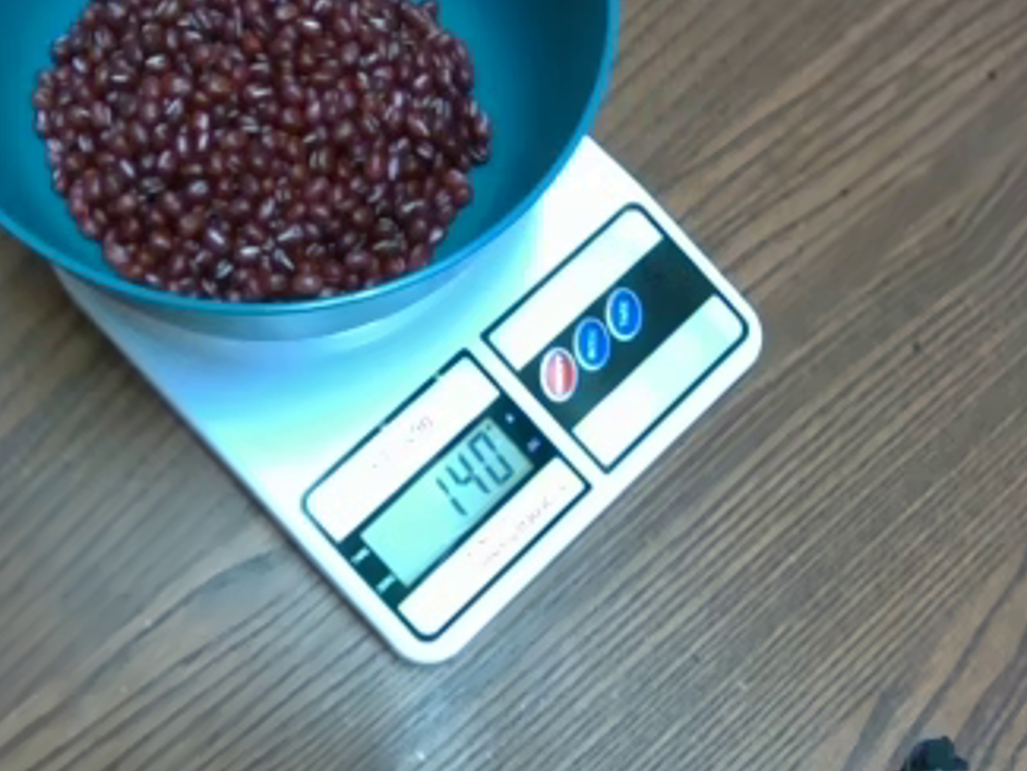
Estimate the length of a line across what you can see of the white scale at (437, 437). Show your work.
Physical size ≈ 15.1 cm
Edges: (243, 481), (605, 152)
Size in the image = √((605 - 243)² + (481 - 152)²) = 489 px
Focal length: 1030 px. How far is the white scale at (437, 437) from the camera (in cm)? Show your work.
Distance = focal length × physical size / size in the image = 1030 × 15.1 / 489 = 31.8 cm
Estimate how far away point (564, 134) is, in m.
0.240
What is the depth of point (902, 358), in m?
0.334
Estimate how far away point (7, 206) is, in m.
0.243
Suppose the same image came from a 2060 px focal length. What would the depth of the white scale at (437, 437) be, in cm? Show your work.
Distance = focal length × physical size / size in the image = 2060 × 15.1 / 489 = 63.6 cm
